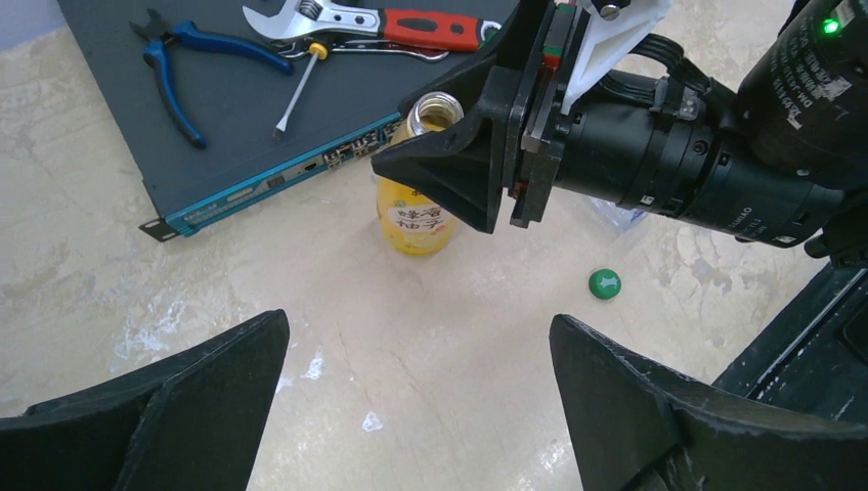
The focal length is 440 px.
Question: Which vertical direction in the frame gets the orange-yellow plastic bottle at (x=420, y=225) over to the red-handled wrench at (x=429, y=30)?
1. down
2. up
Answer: 2

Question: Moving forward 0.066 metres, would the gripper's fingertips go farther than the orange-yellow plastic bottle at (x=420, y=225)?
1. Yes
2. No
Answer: 2

